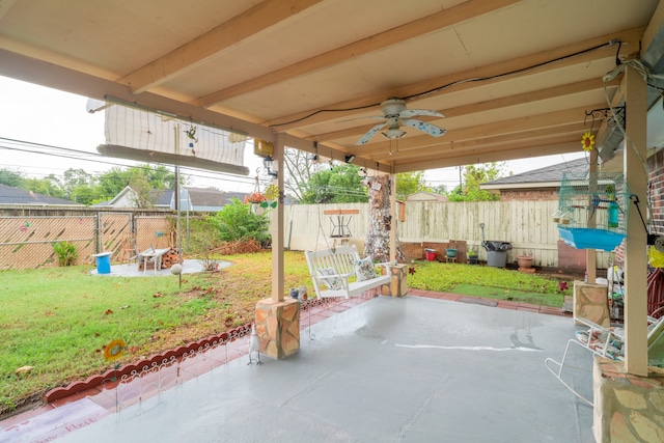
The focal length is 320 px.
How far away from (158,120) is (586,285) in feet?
17.2

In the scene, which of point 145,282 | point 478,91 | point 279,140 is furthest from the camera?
point 145,282

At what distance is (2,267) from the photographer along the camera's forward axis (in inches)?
300

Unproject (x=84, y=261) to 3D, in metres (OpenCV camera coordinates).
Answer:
(-7.00, 1.14, 8.93)

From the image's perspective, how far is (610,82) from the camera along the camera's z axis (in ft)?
7.73

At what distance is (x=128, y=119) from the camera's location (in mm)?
2553

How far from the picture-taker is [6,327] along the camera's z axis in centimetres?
399

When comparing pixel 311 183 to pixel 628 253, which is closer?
pixel 628 253

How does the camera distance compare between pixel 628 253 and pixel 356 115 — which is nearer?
pixel 628 253

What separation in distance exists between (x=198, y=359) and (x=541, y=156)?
5.28m

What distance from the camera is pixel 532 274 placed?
24.6ft

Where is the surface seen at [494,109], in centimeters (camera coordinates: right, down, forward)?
(154, -106, 299)

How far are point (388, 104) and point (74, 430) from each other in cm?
329

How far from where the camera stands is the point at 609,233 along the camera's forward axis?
2.00 metres

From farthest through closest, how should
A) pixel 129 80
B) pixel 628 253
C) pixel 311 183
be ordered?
pixel 311 183 > pixel 129 80 > pixel 628 253

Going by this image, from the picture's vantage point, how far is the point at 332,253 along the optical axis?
5.04m

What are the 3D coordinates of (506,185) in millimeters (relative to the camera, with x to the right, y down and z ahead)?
(5324, -1106, 9617)

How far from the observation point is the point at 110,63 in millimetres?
2166

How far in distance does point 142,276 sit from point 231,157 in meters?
5.44

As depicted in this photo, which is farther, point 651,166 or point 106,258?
point 106,258

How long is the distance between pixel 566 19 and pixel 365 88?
1399 mm

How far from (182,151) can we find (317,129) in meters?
1.57

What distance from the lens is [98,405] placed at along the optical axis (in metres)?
2.42
